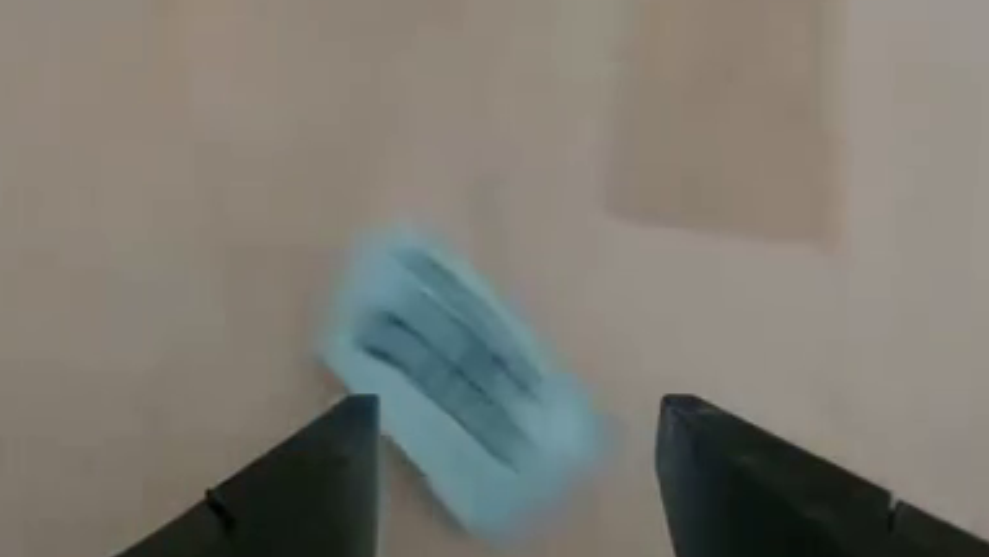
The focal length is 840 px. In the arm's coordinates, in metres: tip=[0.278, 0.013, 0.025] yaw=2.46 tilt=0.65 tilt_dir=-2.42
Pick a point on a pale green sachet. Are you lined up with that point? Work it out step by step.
Pale green sachet: pixel (459, 363)
Going straight down, the gripper lands at: (474, 450)
Error right in the picture ≈ -0.003 m
Error up in the picture ≈ 0.015 m
Picture right, in the arm's axes = (cos(yaw), sin(yaw)) = (cos(2.46), sin(2.46)) = (-0.777, 0.630)
Picture up, in the arm's axes = (-sin(yaw), cos(yaw)) = (-0.630, -0.777)
Move = error right × picture right + error up × picture up = -0.003 × (-0.777, 0.630) + 0.015 × (-0.630, -0.777) = (-0.007, -0.014) m
Goal = tip + move = (0.278, 0.013) + (-0.007, -0.014) = (0.271, -0.001) m
Distance to move = √((-0.007)² + (-0.014)²) = 0.016 m
Lined up (within 0.02 m)? 0.016 < 0.02, so yes
